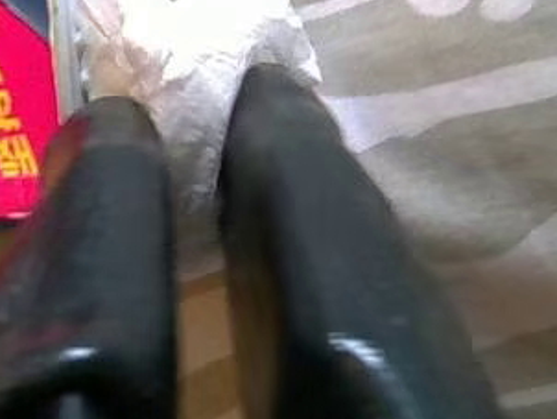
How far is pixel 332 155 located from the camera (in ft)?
0.322

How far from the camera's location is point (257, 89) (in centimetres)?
11.0

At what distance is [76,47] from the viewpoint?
104 millimetres

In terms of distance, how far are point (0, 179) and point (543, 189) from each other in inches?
3.10

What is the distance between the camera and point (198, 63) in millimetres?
111

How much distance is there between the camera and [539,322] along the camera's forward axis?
0.122 metres

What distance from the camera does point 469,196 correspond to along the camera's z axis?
0.113 m

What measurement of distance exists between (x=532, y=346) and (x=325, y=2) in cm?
6.3

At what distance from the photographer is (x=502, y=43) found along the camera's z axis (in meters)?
0.111

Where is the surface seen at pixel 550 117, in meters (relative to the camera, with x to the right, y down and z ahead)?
(0.038, -0.013, 0.111)

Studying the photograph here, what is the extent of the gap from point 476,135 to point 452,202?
0.010 m

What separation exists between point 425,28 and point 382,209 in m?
0.033

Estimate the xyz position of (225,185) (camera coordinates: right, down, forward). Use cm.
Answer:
(-0.8, -0.3, 10.5)

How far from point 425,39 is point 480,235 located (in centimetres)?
3.0

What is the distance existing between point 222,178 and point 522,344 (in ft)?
0.185

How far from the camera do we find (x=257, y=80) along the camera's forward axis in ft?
0.366

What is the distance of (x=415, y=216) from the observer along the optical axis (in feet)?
0.369

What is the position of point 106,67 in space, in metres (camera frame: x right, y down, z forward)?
(-0.026, -0.021, 0.109)
